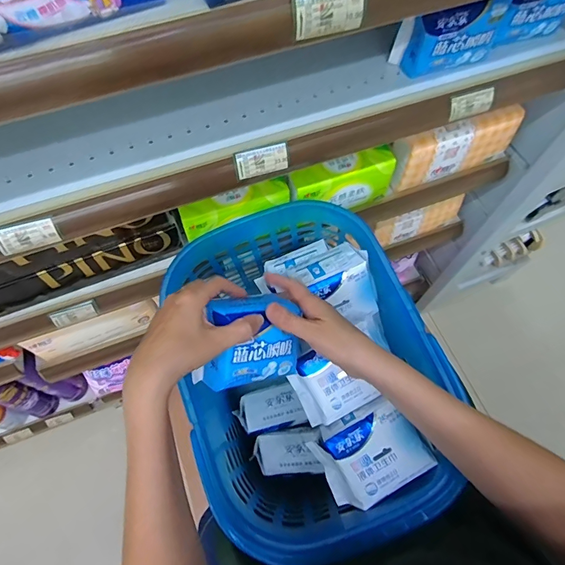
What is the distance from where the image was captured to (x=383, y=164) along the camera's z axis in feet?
1.91

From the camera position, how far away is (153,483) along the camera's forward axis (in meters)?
0.33

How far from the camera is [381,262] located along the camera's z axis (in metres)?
0.54

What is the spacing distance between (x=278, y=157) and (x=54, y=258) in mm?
312

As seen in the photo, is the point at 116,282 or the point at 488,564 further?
the point at 116,282

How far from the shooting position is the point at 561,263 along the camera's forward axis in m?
1.46

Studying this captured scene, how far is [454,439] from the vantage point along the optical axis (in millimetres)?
397

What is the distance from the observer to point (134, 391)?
352 mm

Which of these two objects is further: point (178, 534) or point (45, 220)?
point (45, 220)

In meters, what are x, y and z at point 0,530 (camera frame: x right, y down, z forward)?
(-0.846, 0.744, 1.230)

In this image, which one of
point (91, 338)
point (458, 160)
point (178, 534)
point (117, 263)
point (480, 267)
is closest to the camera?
point (178, 534)

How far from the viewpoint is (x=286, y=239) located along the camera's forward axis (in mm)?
627

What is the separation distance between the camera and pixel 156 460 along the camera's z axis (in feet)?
1.11

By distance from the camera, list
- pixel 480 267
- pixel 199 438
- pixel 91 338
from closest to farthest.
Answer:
pixel 199 438 → pixel 91 338 → pixel 480 267

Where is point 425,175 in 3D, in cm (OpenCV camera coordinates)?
(22.2, -16.6, 64.2)

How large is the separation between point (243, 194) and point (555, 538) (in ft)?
1.58

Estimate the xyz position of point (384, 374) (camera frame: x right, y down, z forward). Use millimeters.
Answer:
(101, 91, 412)

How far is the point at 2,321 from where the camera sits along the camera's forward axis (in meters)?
0.57

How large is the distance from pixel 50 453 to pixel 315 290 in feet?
4.59

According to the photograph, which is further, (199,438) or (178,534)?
(199,438)

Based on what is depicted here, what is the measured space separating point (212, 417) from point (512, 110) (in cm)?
61.2

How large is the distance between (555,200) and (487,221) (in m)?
0.17

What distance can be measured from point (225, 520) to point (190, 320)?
0.761 ft
